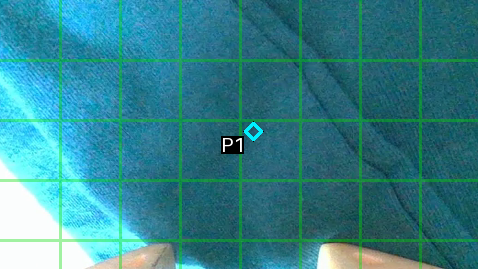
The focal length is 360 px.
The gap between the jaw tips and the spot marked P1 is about 4 centimetres.
